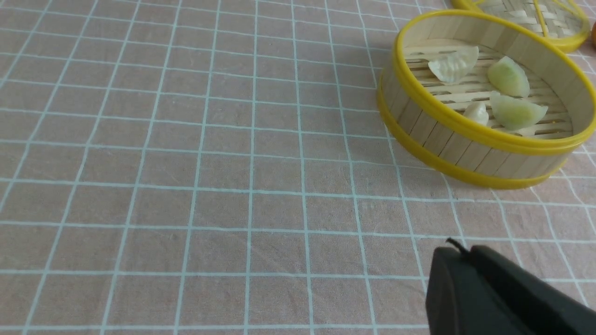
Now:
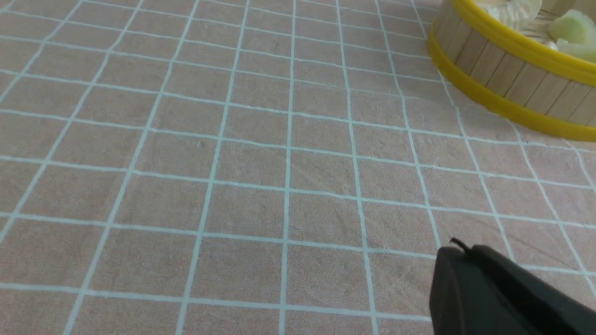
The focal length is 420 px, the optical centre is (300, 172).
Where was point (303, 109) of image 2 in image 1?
[262, 185]
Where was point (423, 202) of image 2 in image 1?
[362, 272]
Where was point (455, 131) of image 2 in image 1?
[395, 193]
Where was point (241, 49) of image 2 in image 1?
[206, 124]
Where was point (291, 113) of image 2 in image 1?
[252, 192]
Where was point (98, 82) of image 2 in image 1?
[80, 180]
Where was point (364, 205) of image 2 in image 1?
[313, 282]
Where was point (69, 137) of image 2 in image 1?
[62, 243]
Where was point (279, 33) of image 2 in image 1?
[241, 100]
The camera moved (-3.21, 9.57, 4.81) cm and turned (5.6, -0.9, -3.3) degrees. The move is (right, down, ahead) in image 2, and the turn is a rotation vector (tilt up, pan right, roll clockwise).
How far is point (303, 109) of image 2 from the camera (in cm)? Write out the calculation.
In image 1: (262, 185)
Lens distortion: small
Corrected for the turn = (262, 185) rotated by (-5.6, 0.9, 3.3) degrees = (267, 224)
Shift in y = 224 - 109 = 115 px
Pixels from centre = 224 - 172 = 52 px
Depth = (focal length * move down - pixels from centre * move ahead) / shift = (420 * 9.57 - 52 * 4.81) / 115 = (4019.4 - 250.12) / 115 = 3769.28 / 115 = 32.8 cm
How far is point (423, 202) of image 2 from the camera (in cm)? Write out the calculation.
In image 1: (362, 272)
Lens distortion: small
Corrected for the turn = (362, 272) rotated by (-5.6, 0.9, 3.3) degrees = (363, 321)
Shift in y = 321 - 202 = 119 px
Pixels from centre = 321 - 172 = 149 px
Depth = (focal length * move down - pixels from centre * move ahead) / shift = (420 * 9.57 - 149 * 4.81) / 119 = (4019.4 - 716.69) / 119 = 3302.71 / 119 = 27.8 cm
